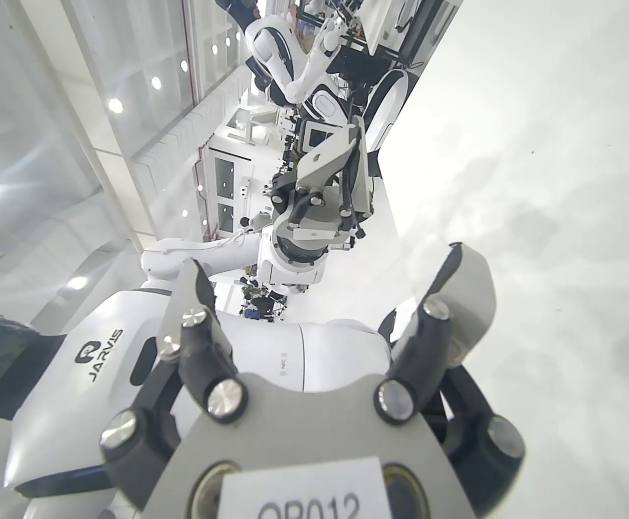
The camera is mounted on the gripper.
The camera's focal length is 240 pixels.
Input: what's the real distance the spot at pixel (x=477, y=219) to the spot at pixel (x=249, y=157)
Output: About 585cm
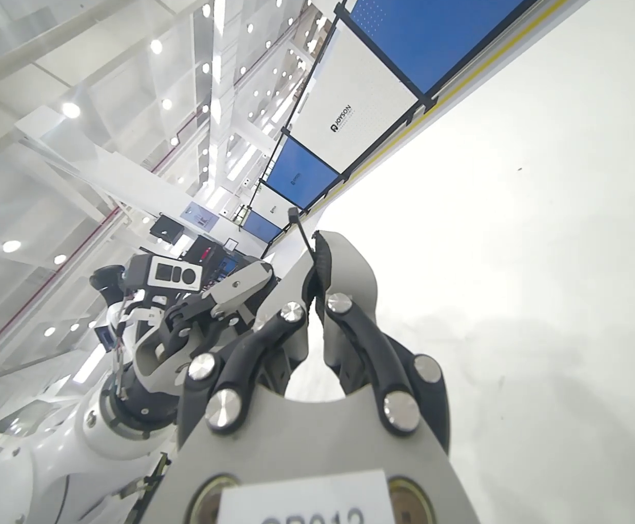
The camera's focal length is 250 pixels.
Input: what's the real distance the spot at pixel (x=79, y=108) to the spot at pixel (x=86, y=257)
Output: About 268cm
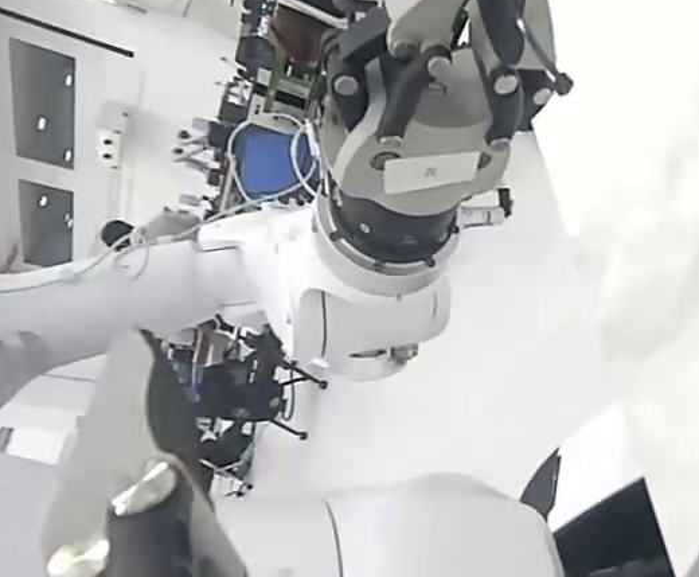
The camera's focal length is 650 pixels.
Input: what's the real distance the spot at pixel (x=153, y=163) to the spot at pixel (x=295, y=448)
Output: About 295cm
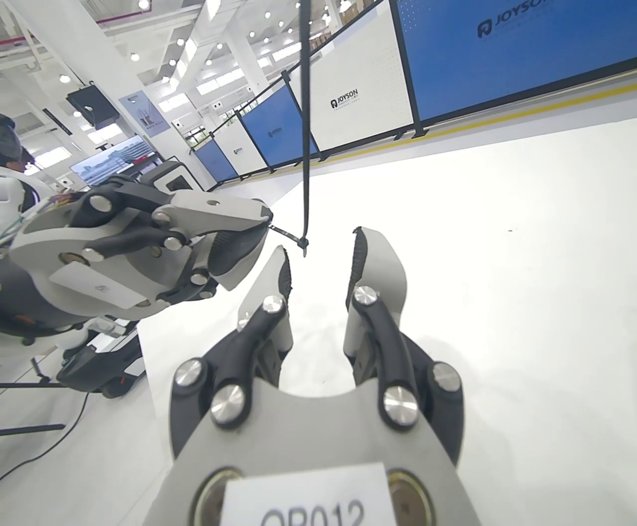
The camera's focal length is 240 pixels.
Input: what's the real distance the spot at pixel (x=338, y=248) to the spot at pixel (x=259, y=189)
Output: About 325cm
